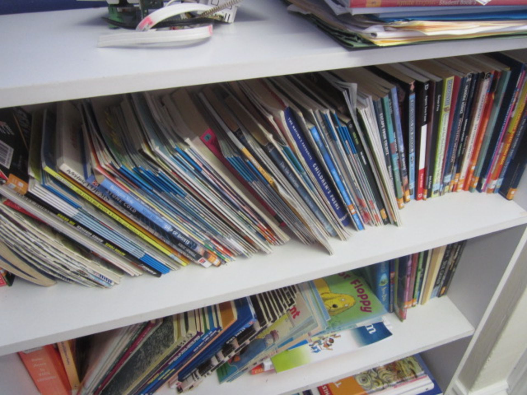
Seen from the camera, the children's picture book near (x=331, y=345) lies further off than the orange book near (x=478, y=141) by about 7.0 in.
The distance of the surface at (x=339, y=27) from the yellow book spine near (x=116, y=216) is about 14.8 in.
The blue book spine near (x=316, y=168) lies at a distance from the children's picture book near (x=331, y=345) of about 16.6 in.
